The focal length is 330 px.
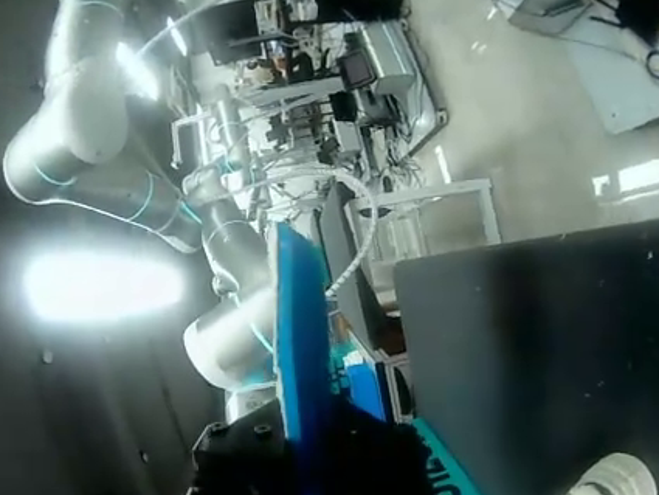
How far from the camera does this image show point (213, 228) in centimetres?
53.7

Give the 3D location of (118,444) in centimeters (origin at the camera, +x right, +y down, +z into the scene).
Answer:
(-152.5, 142.0, 168.9)

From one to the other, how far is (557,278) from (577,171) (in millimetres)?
900

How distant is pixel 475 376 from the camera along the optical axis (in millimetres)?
383

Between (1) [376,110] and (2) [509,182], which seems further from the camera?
(1) [376,110]

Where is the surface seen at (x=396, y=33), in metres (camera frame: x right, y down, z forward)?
(0.386, -1.198, 1.519)

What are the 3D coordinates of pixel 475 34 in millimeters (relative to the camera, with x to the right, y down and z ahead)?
(634, -916, 1083)

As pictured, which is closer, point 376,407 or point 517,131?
point 517,131

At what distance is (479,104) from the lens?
1.253m

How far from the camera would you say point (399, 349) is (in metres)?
1.246

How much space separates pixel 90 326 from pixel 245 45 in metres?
2.150

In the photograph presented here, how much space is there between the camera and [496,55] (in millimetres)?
1012

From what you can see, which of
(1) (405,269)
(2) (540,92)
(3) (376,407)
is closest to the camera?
(1) (405,269)

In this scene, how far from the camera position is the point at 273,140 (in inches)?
129.76

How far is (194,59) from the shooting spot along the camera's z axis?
12.756 ft

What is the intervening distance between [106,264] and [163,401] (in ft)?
4.836

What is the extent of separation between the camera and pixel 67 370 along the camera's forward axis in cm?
148.9

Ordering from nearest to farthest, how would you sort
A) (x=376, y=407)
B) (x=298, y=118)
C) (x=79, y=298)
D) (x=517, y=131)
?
1. (x=517, y=131)
2. (x=376, y=407)
3. (x=79, y=298)
4. (x=298, y=118)

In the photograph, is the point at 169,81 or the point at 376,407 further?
the point at 169,81

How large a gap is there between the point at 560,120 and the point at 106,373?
2.928 metres

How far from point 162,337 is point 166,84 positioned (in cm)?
304.5

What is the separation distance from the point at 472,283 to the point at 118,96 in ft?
1.637

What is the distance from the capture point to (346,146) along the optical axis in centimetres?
286.2
